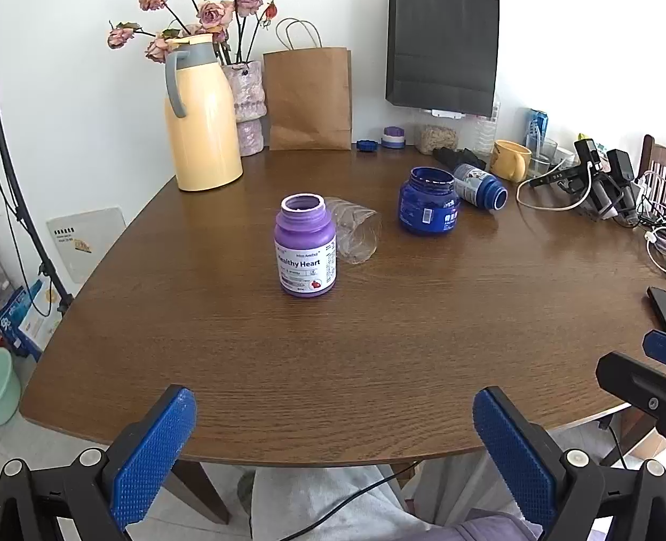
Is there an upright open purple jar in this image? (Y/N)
Y
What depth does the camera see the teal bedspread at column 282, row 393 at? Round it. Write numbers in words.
Teal bedspread not visible
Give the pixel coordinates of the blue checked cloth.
Not in the image
